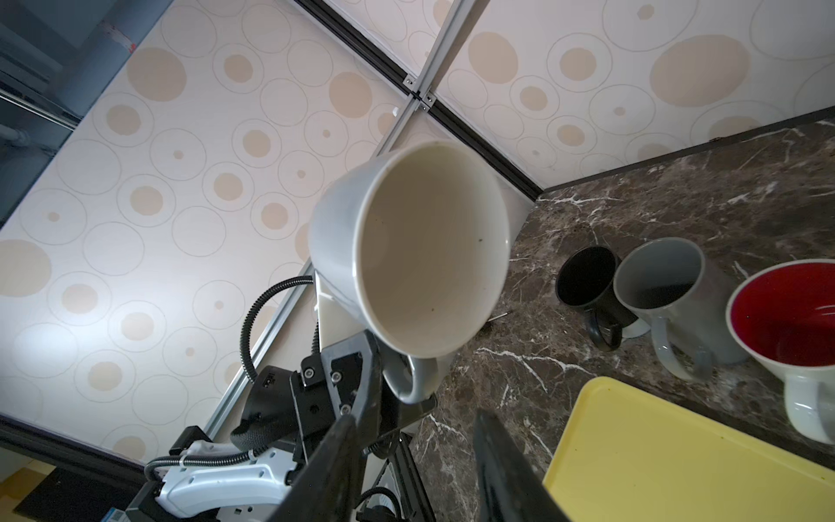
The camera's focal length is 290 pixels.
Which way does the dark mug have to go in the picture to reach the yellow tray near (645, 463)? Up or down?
down
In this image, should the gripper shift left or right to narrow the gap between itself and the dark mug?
right
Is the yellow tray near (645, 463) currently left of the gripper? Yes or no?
no
